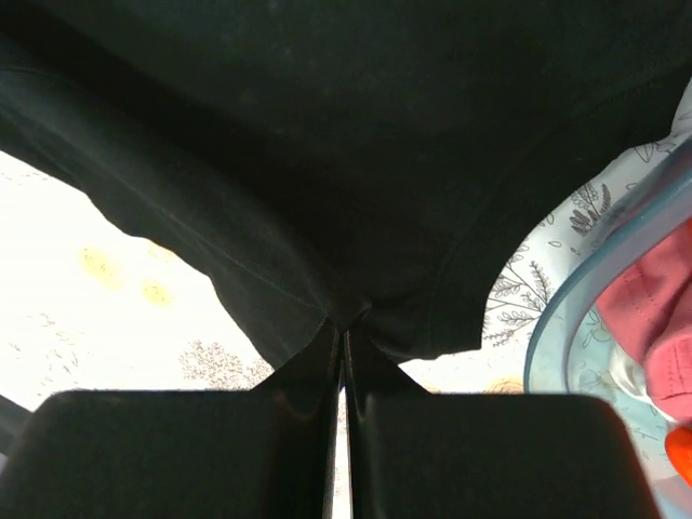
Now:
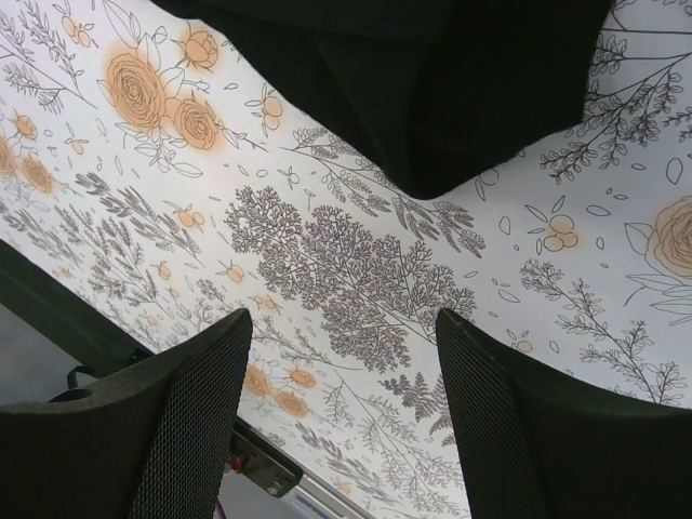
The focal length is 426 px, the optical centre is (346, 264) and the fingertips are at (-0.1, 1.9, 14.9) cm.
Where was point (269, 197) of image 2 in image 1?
[216, 347]
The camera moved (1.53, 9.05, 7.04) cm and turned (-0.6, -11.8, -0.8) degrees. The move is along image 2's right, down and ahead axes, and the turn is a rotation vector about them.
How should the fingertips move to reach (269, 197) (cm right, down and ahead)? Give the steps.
Same point in image 1: (216, 347)
Lens distortion: small
With the camera's turn undone = (216, 347) rotated by (0.6, 11.8, 0.8) degrees = (307, 338)
Shift in y = 338 - 197 = 141 px
Pixels from centre = 338 - 264 = 74 px
Depth = (focal length · move down - pixels from centre · move ahead) / shift = (426 · 9.05 - 74 · 7.04) / 141 = (3855.3 - 520.96) / 141 = 3334.34 / 141 = 23.6 cm
Right of the camera = (x - centre x) · depth / focal length = (269 - 346) · 23.6 / 426 = -4.3 cm
Down from the camera = (y - centre y) · depth / focal length = (197 - 264) · 23.6 / 426 = -3.7 cm
From the fingertips = (right, down, depth) - fingertips = (-4.3, -3.7, 23.6) - (-0.1, 1.9, 14.9) = (-4.2, -5.6, 8.7) cm
Would the fingertips close on that exact spot? no
